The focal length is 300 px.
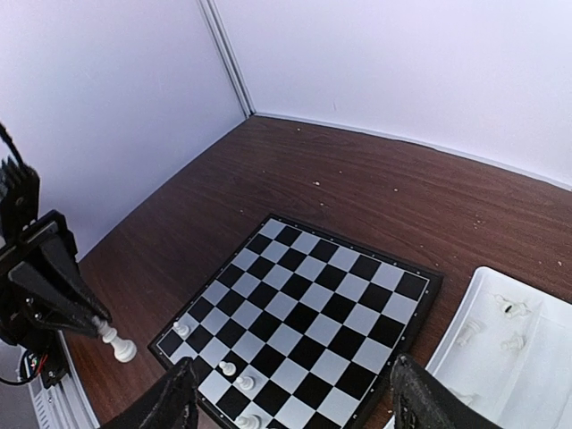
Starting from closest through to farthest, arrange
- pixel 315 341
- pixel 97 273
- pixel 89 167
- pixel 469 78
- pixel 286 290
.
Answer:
pixel 315 341, pixel 286 290, pixel 469 78, pixel 97 273, pixel 89 167

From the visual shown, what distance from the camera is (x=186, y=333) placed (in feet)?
1.180

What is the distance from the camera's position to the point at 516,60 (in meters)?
0.332

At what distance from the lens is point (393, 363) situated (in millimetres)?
272

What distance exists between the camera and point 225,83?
0.793 meters

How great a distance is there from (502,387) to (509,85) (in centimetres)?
42.6

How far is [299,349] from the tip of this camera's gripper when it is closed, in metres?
0.240

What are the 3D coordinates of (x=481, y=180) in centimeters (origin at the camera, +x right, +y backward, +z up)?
(31.4, -43.1, 5.3)

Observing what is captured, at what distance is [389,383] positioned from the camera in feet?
0.864

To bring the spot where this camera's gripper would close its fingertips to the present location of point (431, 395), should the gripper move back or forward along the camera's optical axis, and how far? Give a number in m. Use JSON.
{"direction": "back", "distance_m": 0.029}

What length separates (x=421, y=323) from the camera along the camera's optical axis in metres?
0.296

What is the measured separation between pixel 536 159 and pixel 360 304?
0.404 meters

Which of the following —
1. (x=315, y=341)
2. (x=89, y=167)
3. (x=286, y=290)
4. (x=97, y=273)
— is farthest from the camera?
(x=89, y=167)

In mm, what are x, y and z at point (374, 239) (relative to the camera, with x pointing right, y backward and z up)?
(116, -413, -38)

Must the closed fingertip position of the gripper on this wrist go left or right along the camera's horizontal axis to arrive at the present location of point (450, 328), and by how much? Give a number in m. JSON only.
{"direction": "right", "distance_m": 0.156}

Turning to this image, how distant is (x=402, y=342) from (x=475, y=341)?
8.5 centimetres

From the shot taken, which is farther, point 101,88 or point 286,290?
point 101,88

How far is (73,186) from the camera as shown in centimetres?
56.2

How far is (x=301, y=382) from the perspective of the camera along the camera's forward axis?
0.284 meters

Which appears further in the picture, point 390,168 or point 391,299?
point 390,168

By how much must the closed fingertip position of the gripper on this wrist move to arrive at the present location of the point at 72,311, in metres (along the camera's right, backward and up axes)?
(-0.158, -0.079, -0.017)

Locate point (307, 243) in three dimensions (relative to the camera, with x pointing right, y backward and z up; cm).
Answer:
(2.3, -41.9, -4.4)

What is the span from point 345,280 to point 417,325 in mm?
105

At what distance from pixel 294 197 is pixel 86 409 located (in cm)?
49.0

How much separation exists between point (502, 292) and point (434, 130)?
350mm

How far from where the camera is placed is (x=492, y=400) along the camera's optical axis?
0.710ft

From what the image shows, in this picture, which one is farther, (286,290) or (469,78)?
(469,78)
